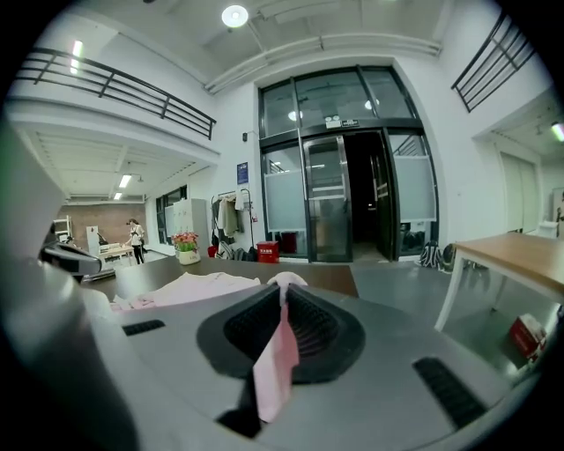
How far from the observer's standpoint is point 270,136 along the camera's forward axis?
2622mm

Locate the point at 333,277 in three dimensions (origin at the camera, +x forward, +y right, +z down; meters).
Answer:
(0.453, 0.185, 0.212)

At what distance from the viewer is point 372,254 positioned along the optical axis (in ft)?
8.154

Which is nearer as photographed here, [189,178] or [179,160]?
[179,160]

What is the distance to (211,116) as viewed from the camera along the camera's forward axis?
2.783 meters

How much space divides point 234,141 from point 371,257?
386.2 centimetres

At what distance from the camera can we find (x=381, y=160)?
208.1 centimetres

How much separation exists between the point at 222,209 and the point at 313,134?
224.7cm

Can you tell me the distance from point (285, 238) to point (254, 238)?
2.304 feet

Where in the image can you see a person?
[137, 238]

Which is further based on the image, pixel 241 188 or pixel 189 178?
pixel 189 178

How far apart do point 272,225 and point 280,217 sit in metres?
0.257

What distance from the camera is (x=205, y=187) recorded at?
3091 mm

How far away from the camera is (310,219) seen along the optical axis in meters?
2.508

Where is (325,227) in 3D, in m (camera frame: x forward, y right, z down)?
(2.436, 0.791, 0.133)

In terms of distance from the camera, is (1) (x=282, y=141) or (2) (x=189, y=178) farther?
(2) (x=189, y=178)

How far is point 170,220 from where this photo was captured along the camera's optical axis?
453.5 centimetres

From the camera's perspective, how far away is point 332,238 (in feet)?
7.886
